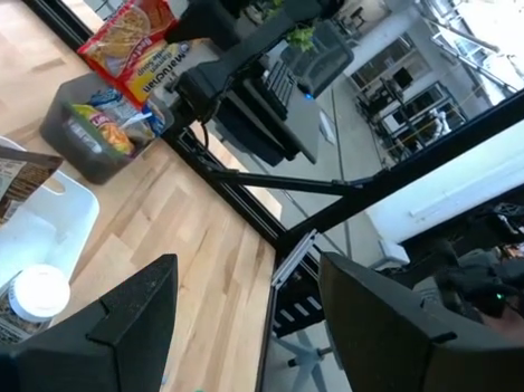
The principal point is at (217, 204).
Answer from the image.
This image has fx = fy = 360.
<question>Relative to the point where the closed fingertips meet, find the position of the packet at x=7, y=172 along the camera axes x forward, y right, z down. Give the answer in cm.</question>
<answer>(23.9, -21.4, -5.0)</answer>
